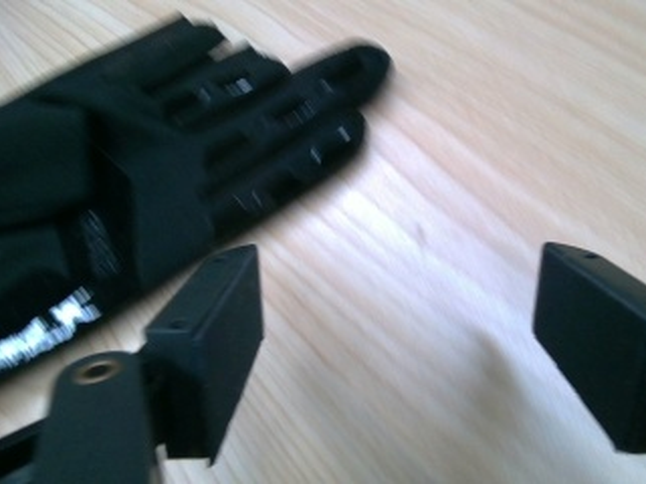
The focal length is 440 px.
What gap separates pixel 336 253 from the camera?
13.4 cm

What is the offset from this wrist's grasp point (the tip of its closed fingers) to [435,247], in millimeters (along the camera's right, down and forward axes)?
(16, -5, 21)

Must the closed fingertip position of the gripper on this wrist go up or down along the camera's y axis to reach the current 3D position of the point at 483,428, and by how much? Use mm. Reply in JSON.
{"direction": "down", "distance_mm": 41}

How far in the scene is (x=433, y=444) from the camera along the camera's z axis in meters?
0.107

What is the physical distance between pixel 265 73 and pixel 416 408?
0.117m

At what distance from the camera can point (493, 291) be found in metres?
0.124

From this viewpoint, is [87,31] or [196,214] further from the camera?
[87,31]

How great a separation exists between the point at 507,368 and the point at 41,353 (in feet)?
0.410

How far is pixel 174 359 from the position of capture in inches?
2.54

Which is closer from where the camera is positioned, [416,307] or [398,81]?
[416,307]

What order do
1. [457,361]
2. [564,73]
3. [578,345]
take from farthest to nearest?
[564,73] > [457,361] > [578,345]

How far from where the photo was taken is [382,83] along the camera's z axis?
0.523 feet

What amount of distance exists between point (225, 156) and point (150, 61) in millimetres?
49

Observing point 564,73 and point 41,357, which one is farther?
point 564,73

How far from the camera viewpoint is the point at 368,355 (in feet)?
0.390

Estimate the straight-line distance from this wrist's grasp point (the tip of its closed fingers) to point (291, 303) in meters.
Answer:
0.034

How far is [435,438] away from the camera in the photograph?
0.353ft

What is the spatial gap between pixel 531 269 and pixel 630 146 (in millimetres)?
64

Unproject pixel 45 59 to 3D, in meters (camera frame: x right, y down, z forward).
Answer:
(-0.112, -0.074, 0.187)

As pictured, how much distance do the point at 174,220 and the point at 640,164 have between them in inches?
6.01

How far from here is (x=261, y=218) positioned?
0.140 metres

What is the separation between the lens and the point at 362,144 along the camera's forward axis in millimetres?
150

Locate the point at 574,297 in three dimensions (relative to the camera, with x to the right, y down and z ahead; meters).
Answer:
(0.047, 0.010, 0.078)

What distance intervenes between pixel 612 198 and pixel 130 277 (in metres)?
0.150

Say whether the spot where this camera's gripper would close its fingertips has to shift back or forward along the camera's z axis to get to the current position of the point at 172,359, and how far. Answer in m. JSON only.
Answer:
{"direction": "back", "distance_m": 0.047}

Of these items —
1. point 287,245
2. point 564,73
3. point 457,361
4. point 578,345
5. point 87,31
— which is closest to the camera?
point 578,345

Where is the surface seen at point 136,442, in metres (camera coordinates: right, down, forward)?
(-0.020, 0.022, 0.050)
